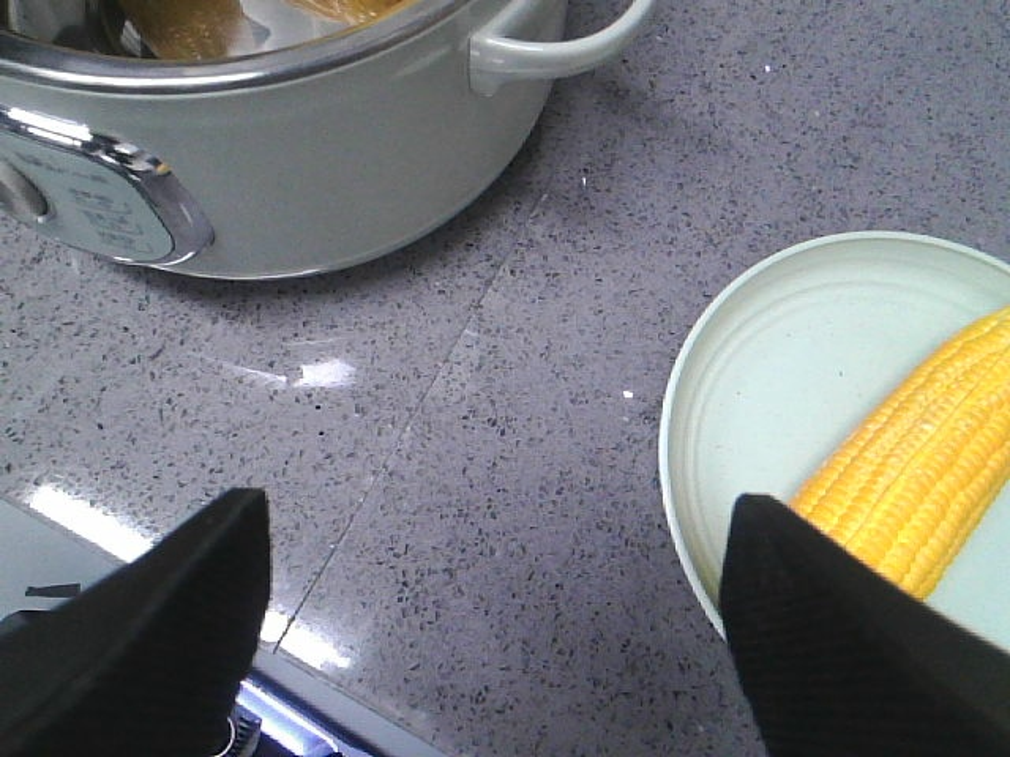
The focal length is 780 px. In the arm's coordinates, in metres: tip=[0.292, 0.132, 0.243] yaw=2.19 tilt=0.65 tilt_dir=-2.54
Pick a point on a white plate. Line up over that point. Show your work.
White plate: at (805, 343)
Going straight down, the gripper lands at: (482, 570)
Gap right in the picture ≈ 0.131 m
Gap up in the picture ≈ 0.093 m
Picture right, in the arm's axes = (cos(yaw), sin(yaw)) = (cos(2.19), sin(2.19)) = (-0.580, 0.814)
Picture up, in the arm's axes = (-sin(yaw), cos(yaw)) = (-0.814, -0.580)
Move = gap right × picture right + gap up × picture up = 0.131 × (-0.580, 0.814) + 0.093 × (-0.814, -0.580) = (-0.152, 0.053) m
Target = tip + move = (0.292, 0.132) + (-0.152, 0.053) = (0.140, 0.185) m
Distance to move = √((-0.152)² + 0.053²) = 0.161 m
Lined up to begin with (within 0.02 m)? 0.161 ≥ 0.02, so no
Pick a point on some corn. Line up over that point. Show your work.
Corn: at (912, 480)
Going straight down, the gripper lands at: (482, 570)
Gap right in the picture ≈ 0.147 m
Gap up in the picture ≈ 0.033 m
Picture right, in the arm's axes = (cos(yaw), sin(yaw)) = (cos(2.19), sin(2.19)) = (-0.580, 0.814)
Picture up, in the arm's axes = (-sin(yaw), cos(yaw)) = (-0.814, -0.580)
Move = gap right × picture right + gap up × picture up = 0.147 × (-0.580, 0.814) + 0.033 × (-0.814, -0.580) = (-0.112, 0.101) m
Target = tip + move = (0.292, 0.132) + (-0.112, 0.101) = (0.180, 0.233) m
Distance to move = √((-0.112)² + 0.101²) = 0.151 m
Lined up to begin with (within 0.02 m)? 0.151 ≥ 0.02, so no
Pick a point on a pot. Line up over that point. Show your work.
Pot: at (303, 158)
Going straight down, the gripper lands at: (482, 570)
Gap right in the picture ≈ -0.056 m
Gap up in the picture ≈ 0.113 m
Picture right, in the arm's axes = (cos(yaw), sin(yaw)) = (cos(2.19), sin(2.19)) = (-0.580, 0.814)
Picture up, in the arm's axes = (-sin(yaw), cos(yaw)) = (-0.814, -0.580)
Move = gap right × picture right + gap up × picture up = -0.056 × (-0.580, 0.814) + 0.113 × (-0.814, -0.580) = (-0.060, -0.111) m
Target = tip + move = (0.292, 0.132) + (-0.060, -0.111) = (0.232, 0.021) m
Distance to move = √((-0.060)² + (-0.111)²) = 0.126 m
Lined up to begin with (within 0.02 m)? 0.126 ≥ 0.02, so no
